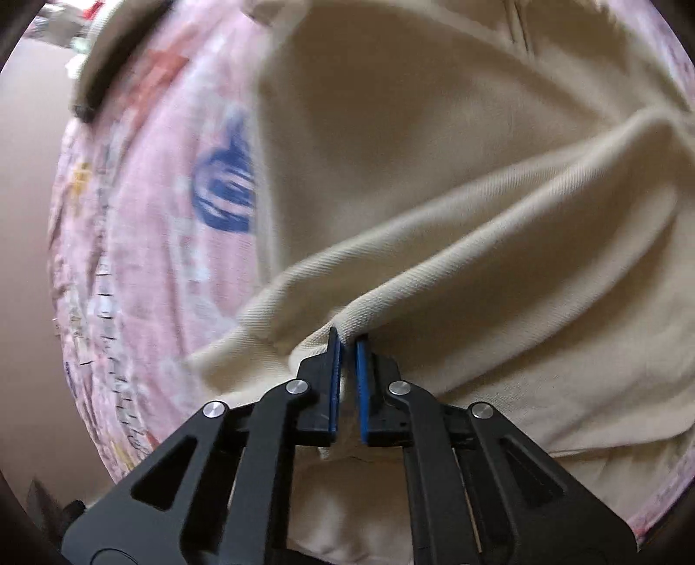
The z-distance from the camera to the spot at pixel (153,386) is 25 centimeters.
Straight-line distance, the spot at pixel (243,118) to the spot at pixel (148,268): 19 centimeters.
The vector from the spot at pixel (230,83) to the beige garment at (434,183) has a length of 22 centimeters.
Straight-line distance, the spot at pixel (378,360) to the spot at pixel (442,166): 10 centimeters.
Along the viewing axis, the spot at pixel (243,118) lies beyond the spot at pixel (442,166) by 6 centimeters.
